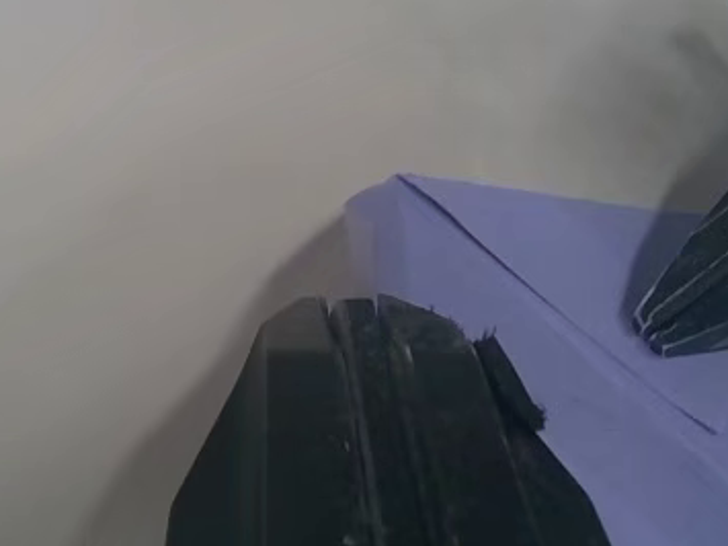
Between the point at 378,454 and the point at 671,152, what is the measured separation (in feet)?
0.397

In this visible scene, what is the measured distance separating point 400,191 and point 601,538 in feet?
0.255

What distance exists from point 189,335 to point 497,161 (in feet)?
0.213

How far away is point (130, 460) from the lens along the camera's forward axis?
98 millimetres

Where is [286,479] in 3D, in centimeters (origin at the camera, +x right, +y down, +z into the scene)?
(-0.6, 1.5, 6.0)

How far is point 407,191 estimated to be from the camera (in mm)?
133

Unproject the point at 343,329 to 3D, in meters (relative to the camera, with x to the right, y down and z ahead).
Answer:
(-0.002, 0.005, 0.076)

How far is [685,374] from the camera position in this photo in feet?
0.406

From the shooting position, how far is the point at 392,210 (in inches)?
5.13

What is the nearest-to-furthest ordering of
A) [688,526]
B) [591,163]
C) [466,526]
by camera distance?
[466,526]
[688,526]
[591,163]

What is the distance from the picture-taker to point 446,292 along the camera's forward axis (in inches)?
4.78

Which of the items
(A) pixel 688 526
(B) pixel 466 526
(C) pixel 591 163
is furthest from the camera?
(C) pixel 591 163

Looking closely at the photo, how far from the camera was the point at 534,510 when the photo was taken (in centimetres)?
6.3

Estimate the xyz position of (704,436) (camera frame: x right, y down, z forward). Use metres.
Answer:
(0.048, 0.023, 0.119)

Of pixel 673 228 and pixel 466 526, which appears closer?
pixel 466 526

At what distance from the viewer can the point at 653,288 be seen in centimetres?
12.5

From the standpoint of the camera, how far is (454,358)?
0.074 metres

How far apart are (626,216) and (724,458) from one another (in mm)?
44

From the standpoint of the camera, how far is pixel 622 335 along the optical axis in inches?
4.91

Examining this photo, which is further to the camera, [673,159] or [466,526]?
[673,159]

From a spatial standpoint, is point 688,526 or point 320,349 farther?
point 688,526

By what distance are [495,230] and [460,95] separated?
0.033 meters
